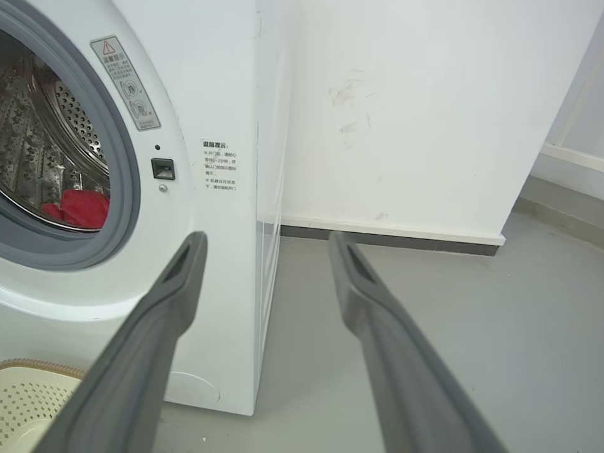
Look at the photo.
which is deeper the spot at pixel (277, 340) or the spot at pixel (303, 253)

The spot at pixel (303, 253)

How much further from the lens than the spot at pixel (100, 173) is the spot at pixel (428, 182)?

29.3 cm

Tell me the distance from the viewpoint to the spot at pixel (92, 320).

41.6 cm

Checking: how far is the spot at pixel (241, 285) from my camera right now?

36.5 cm

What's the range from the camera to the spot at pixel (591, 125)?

120.6 cm

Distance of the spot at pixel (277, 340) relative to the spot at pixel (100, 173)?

56.2 cm

